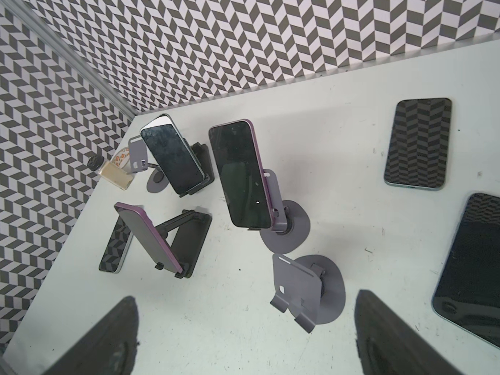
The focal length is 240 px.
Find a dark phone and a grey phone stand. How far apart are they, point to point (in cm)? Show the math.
Dark phone: pixel (485, 297), depth ≈ 24.9 cm
Grey phone stand: pixel (308, 281), depth ≈ 25.3 cm
Offset across the image ≈ 18.1 cm
Depth offset = 25.3 - 24.9 = 0.4 cm
Distance = √(offset across the image² + depth offset²) = √(18.1² + 0.4²) = 18.1 cm
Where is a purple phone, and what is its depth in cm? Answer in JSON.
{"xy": [131, 214], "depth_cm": 36.2}
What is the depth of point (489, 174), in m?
0.30
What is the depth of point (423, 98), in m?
0.39
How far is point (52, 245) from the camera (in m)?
0.69
